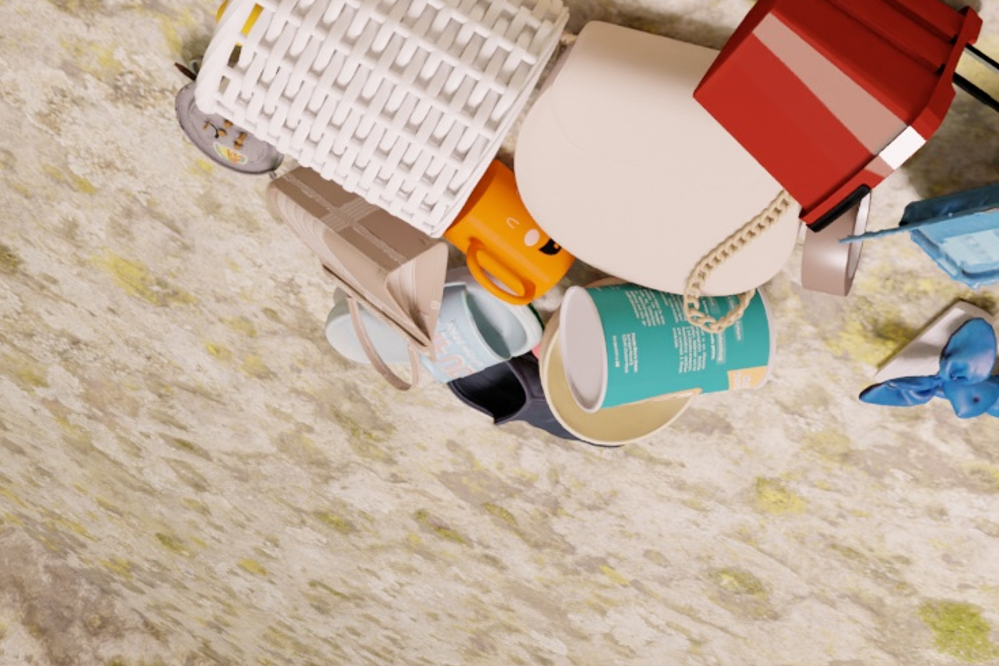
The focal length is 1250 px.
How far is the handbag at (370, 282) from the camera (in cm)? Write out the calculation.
Opposite edges: (282, 174), (417, 382)
Physical size parallel to the image plane ≈ 21.2 cm
Apparent size = √((417 − 282)² + (382 − 174)²) = 248 px
Depth = focal length × physical size / apparent size = 1250 × 21.2 / 248 = 106.9 cm
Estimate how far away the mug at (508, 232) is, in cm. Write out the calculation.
Opposite edges: (475, 187), (551, 288)
Physical size parallel to the image plane ≈ 10.5 cm
Apparent size = √((551 − 475)² + (288 − 187)²) = 126 px
Depth = focal length × physical size / apparent size = 1250 × 10.5 / 126 = 104.2 cm
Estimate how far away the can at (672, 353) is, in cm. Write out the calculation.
Opposite edges: (561, 356), (770, 324)
Physical size parallel to the image plane ≈ 16.9 cm
Apparent size = √((770 − 561)² + (356 − 324)²) = 211 px
Depth = focal length × physical size / apparent size = 1250 × 16.9 / 211 = 100.1 cm
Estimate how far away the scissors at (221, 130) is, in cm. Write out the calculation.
Opposite edges: (178, 92), (272, 172)
Physical size parallel to the image plane ≈ 11.0 cm
Apparent size = √((272 − 178)² + (172 − 92)²) = 123 px
Depth = focal length × physical size / apparent size = 1250 × 11.0 / 123 = 111.8 cm
